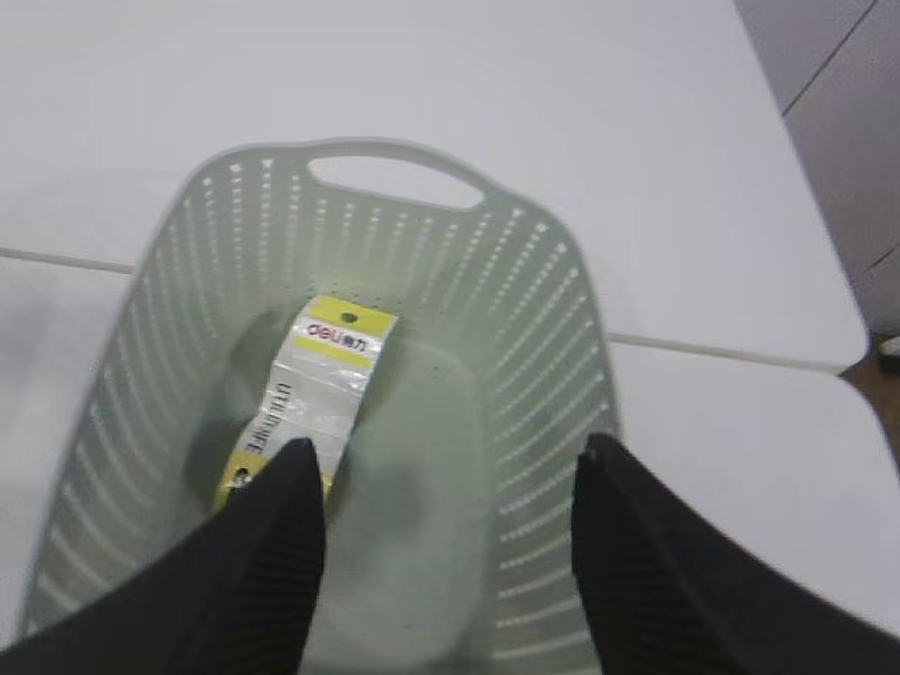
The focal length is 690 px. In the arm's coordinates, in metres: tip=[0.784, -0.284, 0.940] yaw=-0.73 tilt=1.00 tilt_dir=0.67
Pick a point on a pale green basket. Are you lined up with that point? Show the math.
Pale green basket: pixel (550, 325)
Where the gripper would land, going straight down: (321, 605)
Gap right in the picture ≈ 0.070 m
Gap up in the picture ≈ 0.090 m
Picture right, in the arm's axes = (cos(yaw), sin(yaw)) = (cos(-0.73), sin(-0.73)) = (0.745, -0.667)
Picture up, in the arm's axes = (-sin(yaw), cos(yaw)) = (0.667, 0.745)
Move = gap right * picture right + gap up * picture up = 0.070 * (0.745, -0.667) + 0.090 * (0.667, 0.745) = (0.112, 0.020) m
New position = tip + move = (0.784, -0.284) + (0.112, 0.020) = (0.896, -0.264) m
Length of the move = sqrt(0.112^2 + 0.020^2) = 0.114 m
Lined up (within 0.02 m)? 0.114 >= 0.02, so no
